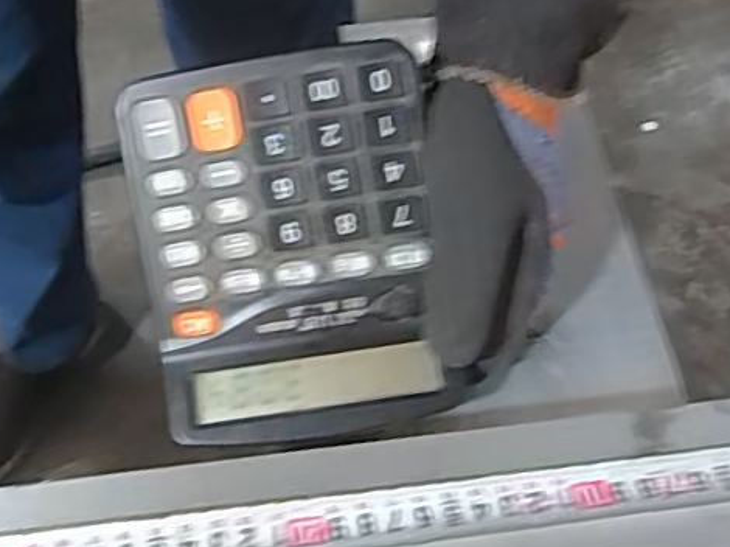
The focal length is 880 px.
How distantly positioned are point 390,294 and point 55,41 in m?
0.463

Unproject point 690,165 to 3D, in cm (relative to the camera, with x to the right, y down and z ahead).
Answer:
(48.0, -15.9, 129.3)

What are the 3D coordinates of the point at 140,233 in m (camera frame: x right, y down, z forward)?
(-0.087, -0.015, 0.342)

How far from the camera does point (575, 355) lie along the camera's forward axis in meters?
0.380

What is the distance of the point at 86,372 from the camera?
1.053 meters

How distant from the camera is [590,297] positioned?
0.392 meters

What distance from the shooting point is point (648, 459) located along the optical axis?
31.5 cm

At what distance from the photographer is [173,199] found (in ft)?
1.109

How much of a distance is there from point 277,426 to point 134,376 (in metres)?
0.785

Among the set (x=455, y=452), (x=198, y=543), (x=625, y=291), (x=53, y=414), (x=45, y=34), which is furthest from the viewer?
(x=53, y=414)

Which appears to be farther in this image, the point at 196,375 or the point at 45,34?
the point at 45,34

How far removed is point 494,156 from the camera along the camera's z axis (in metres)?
0.328

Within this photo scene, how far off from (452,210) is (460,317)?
41 mm

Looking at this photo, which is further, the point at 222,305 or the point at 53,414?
the point at 53,414

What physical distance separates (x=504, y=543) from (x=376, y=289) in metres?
0.106

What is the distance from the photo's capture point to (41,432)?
39.08 inches

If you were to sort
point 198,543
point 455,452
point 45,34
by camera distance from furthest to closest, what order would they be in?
point 45,34
point 455,452
point 198,543

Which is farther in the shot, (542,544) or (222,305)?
(222,305)

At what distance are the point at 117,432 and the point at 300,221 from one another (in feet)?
2.556

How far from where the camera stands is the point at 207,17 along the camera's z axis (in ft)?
1.931

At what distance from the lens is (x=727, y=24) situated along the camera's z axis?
144.7cm

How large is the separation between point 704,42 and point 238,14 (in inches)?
41.52

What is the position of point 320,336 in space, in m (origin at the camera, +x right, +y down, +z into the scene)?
(-0.017, 0.025, 0.346)
